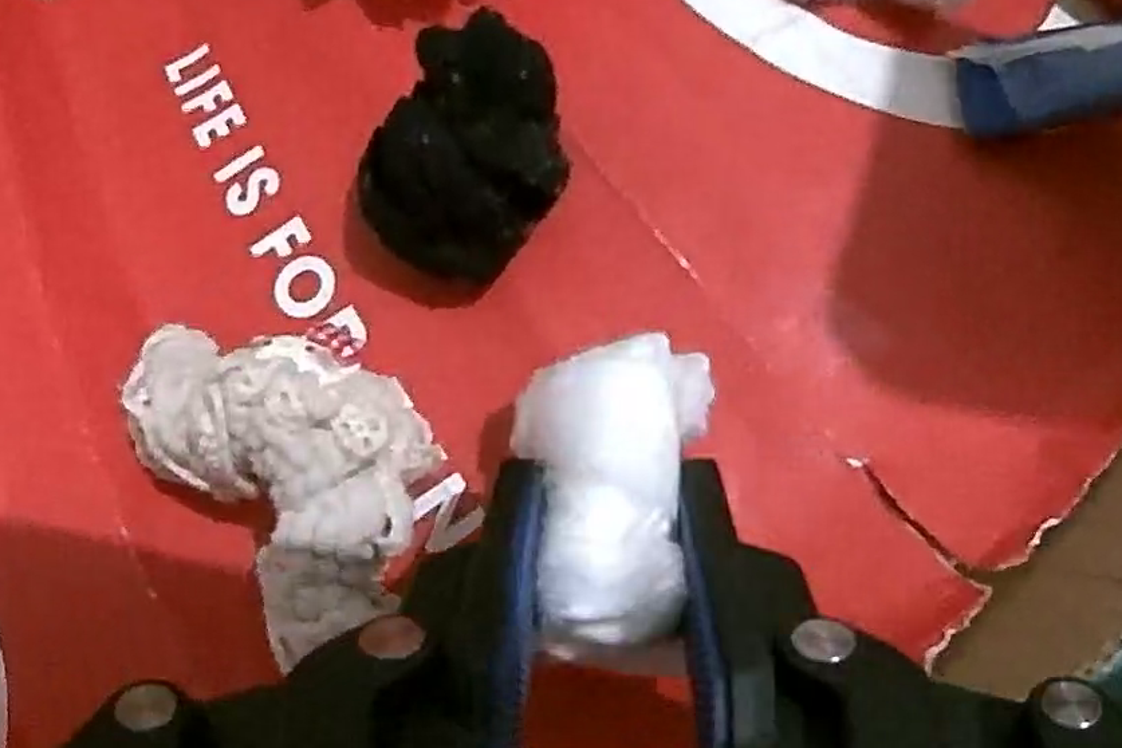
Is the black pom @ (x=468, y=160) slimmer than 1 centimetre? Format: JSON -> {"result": false}
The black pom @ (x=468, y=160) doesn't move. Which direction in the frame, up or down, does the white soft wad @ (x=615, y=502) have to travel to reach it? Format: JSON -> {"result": "up"}
